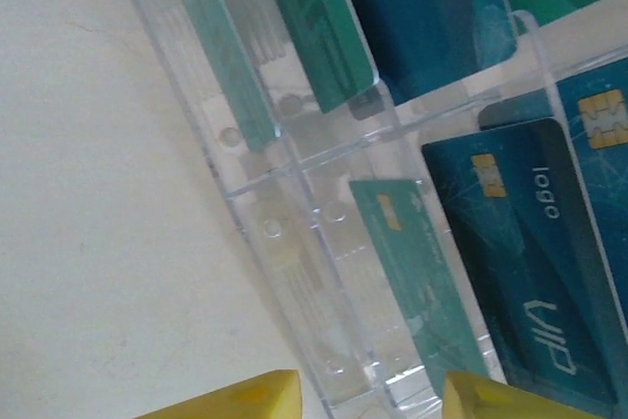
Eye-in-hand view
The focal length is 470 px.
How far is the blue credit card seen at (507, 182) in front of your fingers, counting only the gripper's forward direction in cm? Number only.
3.3
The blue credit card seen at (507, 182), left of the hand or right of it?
right
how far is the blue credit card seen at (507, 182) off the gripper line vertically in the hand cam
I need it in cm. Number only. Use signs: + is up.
3.3
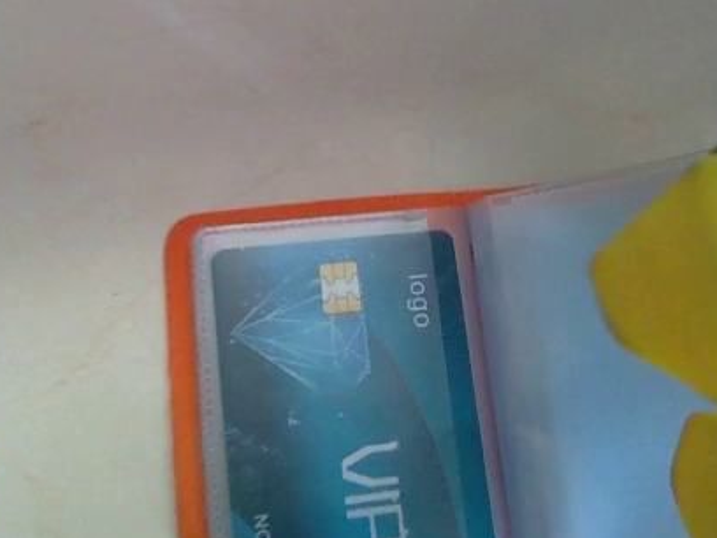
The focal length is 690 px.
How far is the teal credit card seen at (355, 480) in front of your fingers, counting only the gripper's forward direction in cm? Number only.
4.0
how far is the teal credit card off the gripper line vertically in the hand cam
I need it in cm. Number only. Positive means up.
-5.0
